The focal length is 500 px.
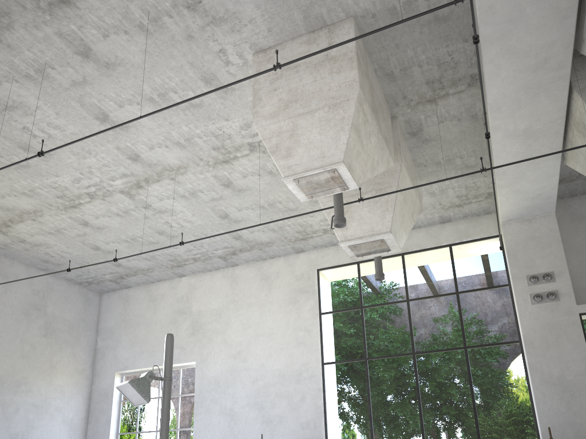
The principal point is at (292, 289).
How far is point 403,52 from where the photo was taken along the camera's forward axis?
9.33 metres

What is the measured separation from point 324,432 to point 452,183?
27.1 ft

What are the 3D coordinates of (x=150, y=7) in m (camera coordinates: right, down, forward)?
(-2.35, -4.64, 8.26)

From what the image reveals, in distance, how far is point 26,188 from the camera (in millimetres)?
13330

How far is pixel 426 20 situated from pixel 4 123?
29.1 ft

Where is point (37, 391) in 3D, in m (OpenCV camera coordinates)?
(-8.92, 3.58, 17.54)

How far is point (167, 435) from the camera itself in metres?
2.88

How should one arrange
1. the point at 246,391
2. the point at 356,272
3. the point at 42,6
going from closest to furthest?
the point at 42,6
the point at 246,391
the point at 356,272

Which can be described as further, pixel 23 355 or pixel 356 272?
pixel 356 272

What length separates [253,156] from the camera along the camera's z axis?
12.3 meters

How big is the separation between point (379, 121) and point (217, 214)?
6.91 m

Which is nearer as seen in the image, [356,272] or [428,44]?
[428,44]

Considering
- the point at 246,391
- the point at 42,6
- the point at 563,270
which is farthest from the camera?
the point at 246,391

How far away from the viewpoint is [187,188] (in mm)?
13569

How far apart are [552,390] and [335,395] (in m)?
13.7

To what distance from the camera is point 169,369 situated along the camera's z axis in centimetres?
300

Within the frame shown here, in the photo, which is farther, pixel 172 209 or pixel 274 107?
pixel 172 209

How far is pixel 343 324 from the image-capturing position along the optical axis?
3082cm

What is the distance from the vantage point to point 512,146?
35.8 feet

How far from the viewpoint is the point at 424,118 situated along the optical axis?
1110 cm

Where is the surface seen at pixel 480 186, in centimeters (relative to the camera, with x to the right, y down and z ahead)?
(520, -284, 1391)

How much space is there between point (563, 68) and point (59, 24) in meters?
8.73

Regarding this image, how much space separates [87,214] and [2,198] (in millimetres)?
2186
